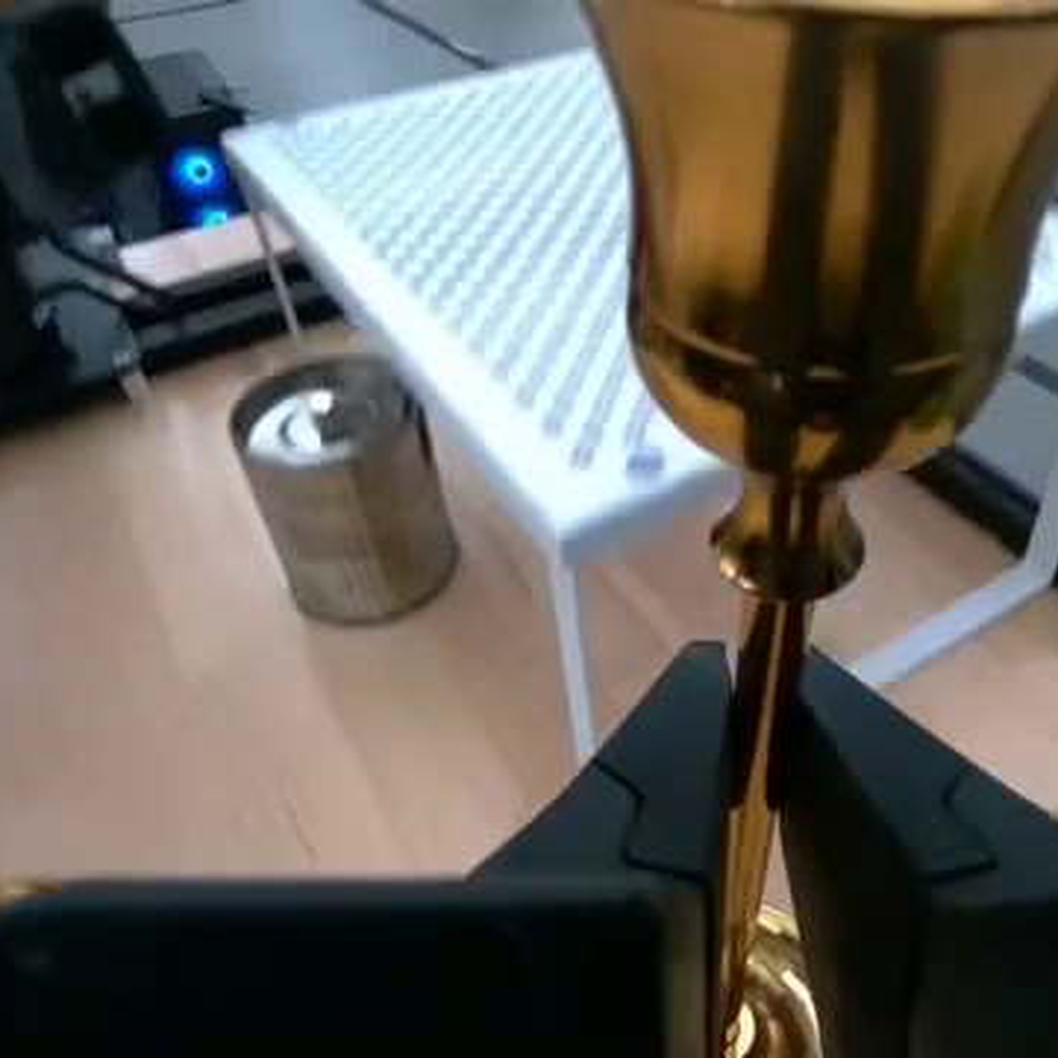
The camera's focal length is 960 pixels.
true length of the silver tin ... 110 mm
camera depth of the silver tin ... 362 mm
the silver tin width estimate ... 70 mm
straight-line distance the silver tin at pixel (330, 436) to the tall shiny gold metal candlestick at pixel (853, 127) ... 332 mm
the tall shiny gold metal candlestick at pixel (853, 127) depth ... 61 mm
